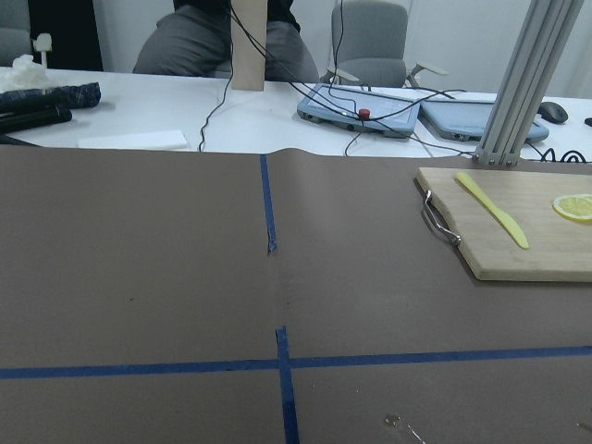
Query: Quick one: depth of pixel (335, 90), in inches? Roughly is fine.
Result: 47 in
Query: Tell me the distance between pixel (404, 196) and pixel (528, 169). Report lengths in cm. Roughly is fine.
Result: 25 cm
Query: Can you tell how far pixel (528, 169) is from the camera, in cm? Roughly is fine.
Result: 71 cm
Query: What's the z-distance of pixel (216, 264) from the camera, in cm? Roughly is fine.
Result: 47 cm
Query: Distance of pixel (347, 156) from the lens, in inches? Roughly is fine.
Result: 28 in
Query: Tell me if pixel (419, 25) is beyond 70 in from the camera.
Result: Yes
